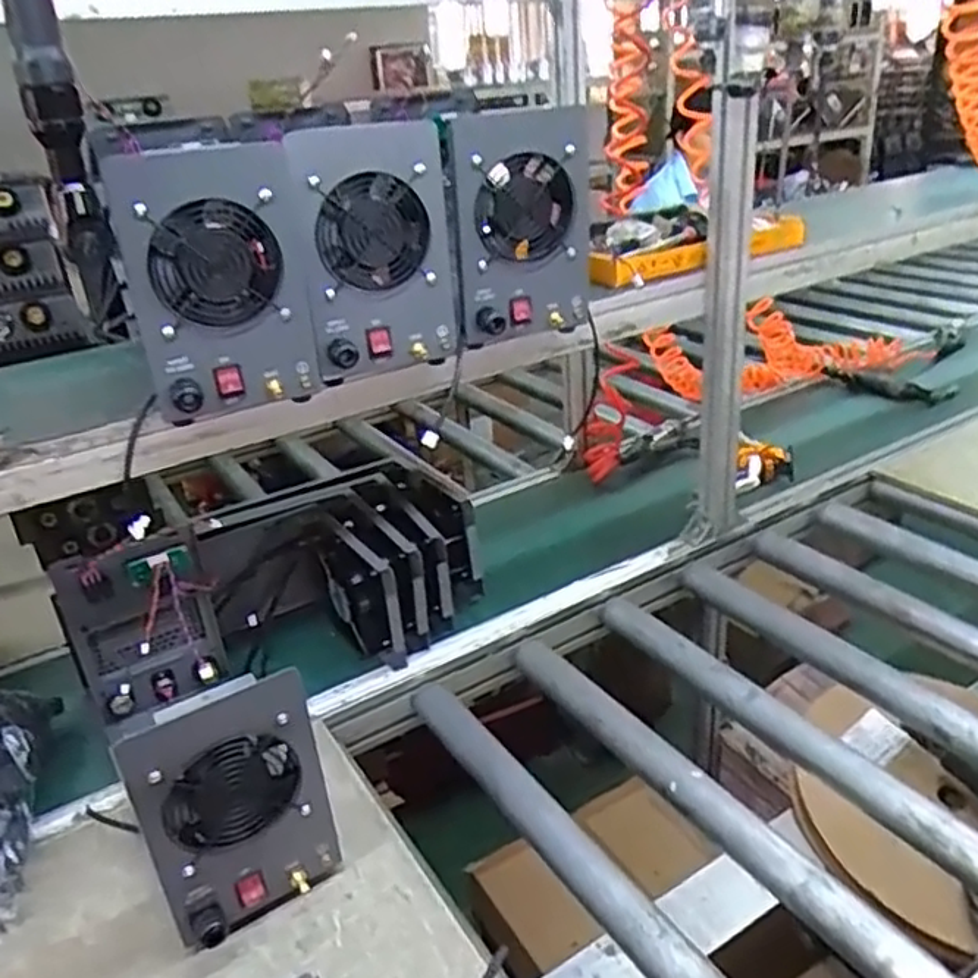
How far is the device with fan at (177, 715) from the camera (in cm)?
85.7
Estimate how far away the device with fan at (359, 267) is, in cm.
84.3
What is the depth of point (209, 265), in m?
0.740
